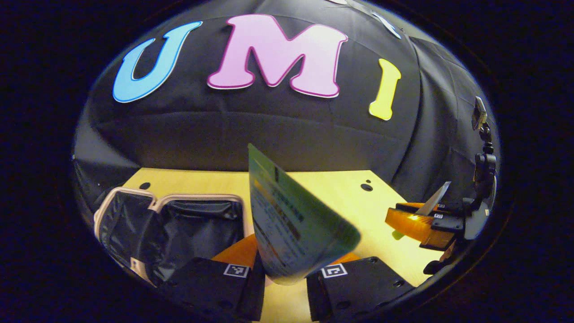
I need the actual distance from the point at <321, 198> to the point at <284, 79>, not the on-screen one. 40.1 centimetres
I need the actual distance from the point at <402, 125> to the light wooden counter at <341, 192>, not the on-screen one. 48.5 centimetres
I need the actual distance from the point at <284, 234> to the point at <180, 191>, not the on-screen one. 44.0 centimetres
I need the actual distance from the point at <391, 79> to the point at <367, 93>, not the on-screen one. 17.1 centimetres
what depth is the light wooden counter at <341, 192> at 46.9 centimetres
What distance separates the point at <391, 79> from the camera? 35.9 centimetres
